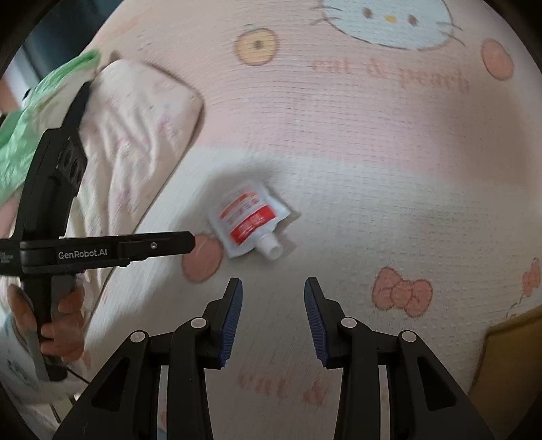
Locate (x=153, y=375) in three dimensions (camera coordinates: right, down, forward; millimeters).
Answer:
(-46, 57, 55)

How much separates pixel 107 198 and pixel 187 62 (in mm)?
276

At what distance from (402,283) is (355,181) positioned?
0.387ft

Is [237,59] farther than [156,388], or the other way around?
[237,59]

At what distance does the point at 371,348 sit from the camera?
0.201 ft

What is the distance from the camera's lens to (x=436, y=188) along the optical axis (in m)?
0.175

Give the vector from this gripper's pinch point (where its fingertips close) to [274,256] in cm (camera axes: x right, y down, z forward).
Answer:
(0.2, -0.9, 6.7)

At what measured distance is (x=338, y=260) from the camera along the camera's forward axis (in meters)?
0.177

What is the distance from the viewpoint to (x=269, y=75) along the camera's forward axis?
239 mm

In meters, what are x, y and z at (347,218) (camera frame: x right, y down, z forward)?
(0.074, -0.009, 0.194)

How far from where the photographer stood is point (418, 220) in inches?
6.62

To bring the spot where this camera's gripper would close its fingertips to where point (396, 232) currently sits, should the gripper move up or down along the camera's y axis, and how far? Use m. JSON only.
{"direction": "up", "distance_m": 0.032}

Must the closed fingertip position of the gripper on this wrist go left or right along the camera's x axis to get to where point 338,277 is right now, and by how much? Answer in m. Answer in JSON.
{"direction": "right", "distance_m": 0.056}

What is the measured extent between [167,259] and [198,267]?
5.2cm

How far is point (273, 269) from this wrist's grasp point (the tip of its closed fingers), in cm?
6.2

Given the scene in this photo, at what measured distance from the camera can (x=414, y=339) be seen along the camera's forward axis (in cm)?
6.1

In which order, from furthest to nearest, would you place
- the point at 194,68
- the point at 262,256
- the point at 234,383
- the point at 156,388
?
the point at 194,68 → the point at 262,256 → the point at 234,383 → the point at 156,388

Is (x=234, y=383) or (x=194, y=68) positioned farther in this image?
(x=194, y=68)

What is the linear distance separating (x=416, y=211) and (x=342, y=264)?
9.7cm

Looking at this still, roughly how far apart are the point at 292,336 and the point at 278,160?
205 millimetres

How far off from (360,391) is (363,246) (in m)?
0.147

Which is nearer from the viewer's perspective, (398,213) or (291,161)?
(398,213)

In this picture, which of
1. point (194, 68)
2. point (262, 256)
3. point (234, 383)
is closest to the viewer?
point (234, 383)

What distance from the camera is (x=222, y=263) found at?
0.208m

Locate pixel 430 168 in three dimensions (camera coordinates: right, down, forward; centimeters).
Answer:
(18.4, -6.8, 18.3)

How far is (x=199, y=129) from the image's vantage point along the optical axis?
34.0cm

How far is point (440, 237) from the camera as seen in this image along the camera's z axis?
152mm
